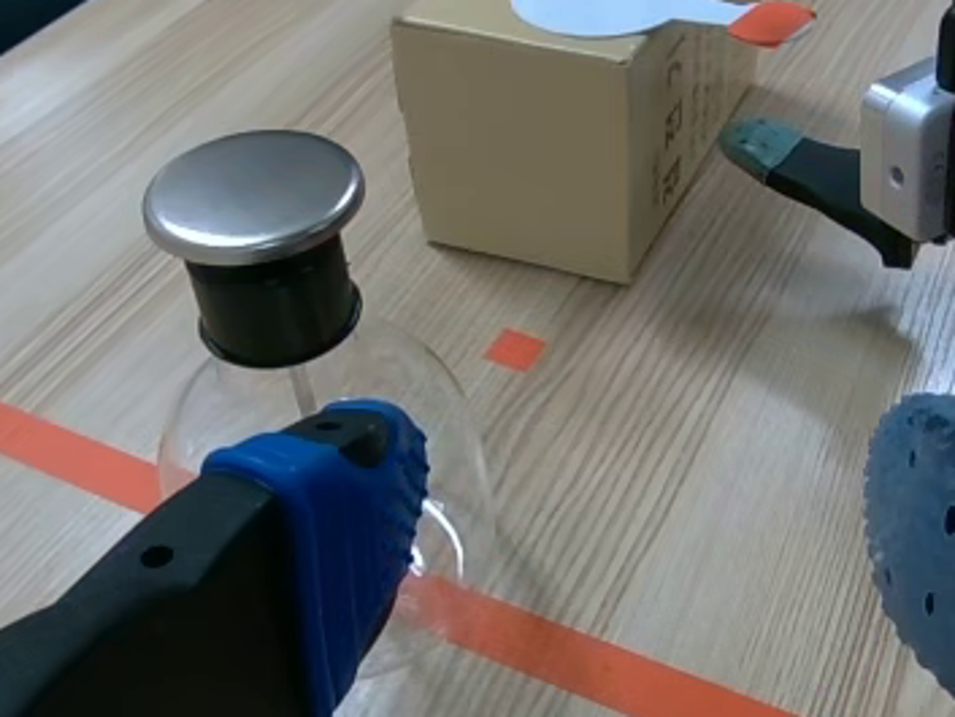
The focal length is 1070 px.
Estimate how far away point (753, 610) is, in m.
0.34
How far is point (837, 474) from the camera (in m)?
0.37
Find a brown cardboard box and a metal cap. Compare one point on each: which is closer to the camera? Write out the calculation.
Brown cardboard box: at (558, 150), depth ≈ 40.6 cm
Metal cap: at (250, 198), depth ≈ 23.6 cm
Comparison: 23.6 < 40.6
Closer: metal cap
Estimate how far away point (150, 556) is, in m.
0.10
